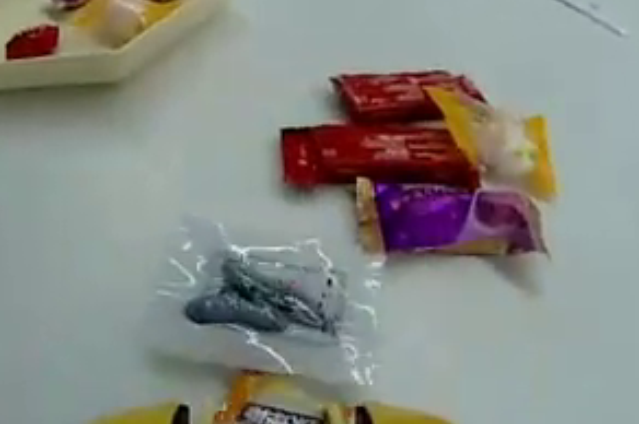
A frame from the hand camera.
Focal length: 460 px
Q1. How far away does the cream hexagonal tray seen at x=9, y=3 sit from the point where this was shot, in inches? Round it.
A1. Around 12 in.

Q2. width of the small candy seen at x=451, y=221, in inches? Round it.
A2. Around 1 in.

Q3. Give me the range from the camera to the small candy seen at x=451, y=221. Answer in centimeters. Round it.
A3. Around 18 cm.

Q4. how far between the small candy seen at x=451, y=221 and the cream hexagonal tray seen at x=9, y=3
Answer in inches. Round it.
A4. Around 14 in.

